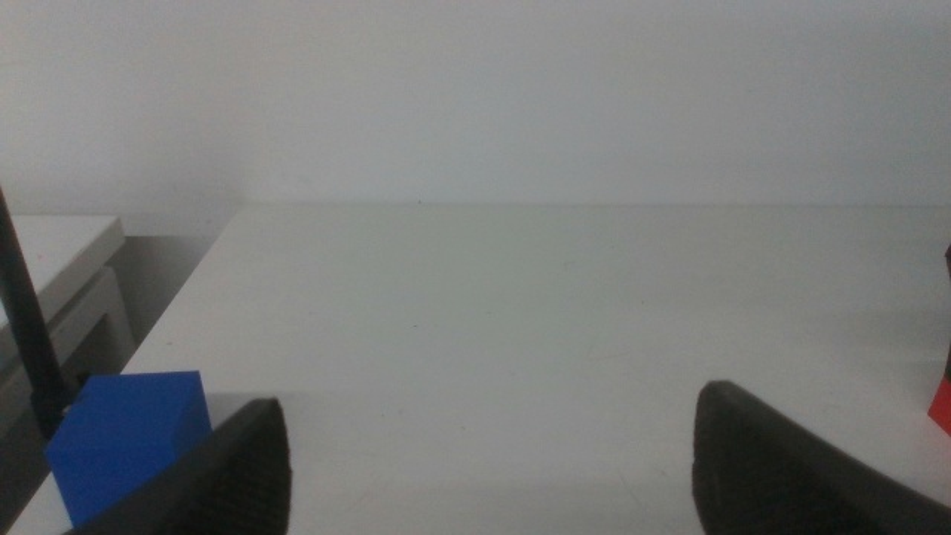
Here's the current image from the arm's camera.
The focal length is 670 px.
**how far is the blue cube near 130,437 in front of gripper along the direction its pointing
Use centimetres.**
Approx. 14.9 cm.

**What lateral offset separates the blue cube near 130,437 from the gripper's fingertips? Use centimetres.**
Left 15.4 cm.

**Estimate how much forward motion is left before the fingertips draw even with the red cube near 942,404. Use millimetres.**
Approx. 221 mm.

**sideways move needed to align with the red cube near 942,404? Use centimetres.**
Right 25.6 cm.

